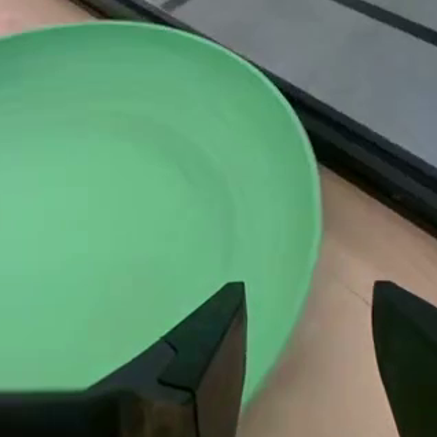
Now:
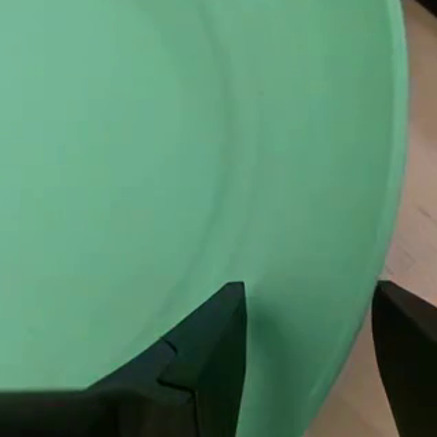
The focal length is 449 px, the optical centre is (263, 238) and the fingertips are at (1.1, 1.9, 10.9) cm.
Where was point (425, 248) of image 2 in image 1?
[334, 300]
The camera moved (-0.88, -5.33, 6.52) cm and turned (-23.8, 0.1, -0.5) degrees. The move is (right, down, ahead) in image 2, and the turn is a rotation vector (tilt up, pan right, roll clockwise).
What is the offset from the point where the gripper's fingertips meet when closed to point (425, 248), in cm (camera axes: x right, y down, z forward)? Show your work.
In image 1: (334, 300)
Lens distortion: small
Corrected for the turn = (334, 300) rotated by (23.8, -0.1, 0.5) degrees = (336, 110)
Shift in y = 110 - 248 = -138 px
Pixels from centre = 110 - 238 = -128 px
Depth = (focal length * move down - pixels from centre * move ahead) / shift = (449 * (-5.33) - (-128) * 6.52) / (-138) = (-2393.17 - (-834.56)) / (-138) = -1558.61 / (-138) = 11.3 cm
Right of the camera = (x - centre x) * depth / focal length = (425 - 263) * 11.3 / 449 = 4.1 cm
Down from the camera = (y - centre y) * depth / focal length = (248 - 238) * 11.3 / 449 = 0.3 cm
Offset = (right, down, depth) - fingertips = (4.1, 0.3, 11.3) - (1.1, 1.9, 10.9) = (3.0, -1.6, 0.4) cm
Would closing now pinch that exact spot? maybe
